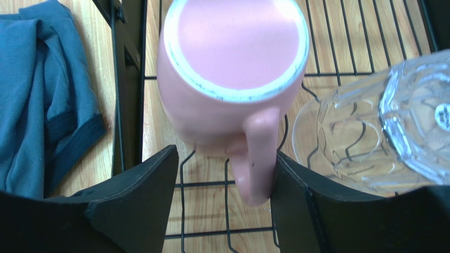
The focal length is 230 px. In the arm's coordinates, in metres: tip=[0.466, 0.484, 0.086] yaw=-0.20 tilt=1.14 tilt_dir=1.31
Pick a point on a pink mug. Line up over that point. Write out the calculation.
Pink mug: pixel (232, 68)
Where the gripper would land: (221, 151)
Offset right in the picture ≈ -0.005 m, after correcting for the viewing angle (in raw pixels, the point is right of the landing spot)
Offset up in the picture ≈ 0.020 m
Picture right, in the arm's axes = (cos(yaw), sin(yaw)) = (cos(-0.20), sin(-0.20)) = (0.980, -0.199)
Picture up, in the arm's axes = (-sin(yaw), cos(yaw)) = (0.199, 0.980)
Move = offset right * picture right + offset up * picture up = -0.005 * (0.980, -0.199) + 0.020 * (0.199, 0.980) = (-0.001, 0.021) m
Target = tip + move = (0.466, 0.484) + (-0.001, 0.021) = (0.465, 0.505) m
Distance to move = sqrt((-0.001)^2 + 0.021^2) = 0.021 m
Lined up to begin with (within 0.02 m)? 0.021 >= 0.02, so no
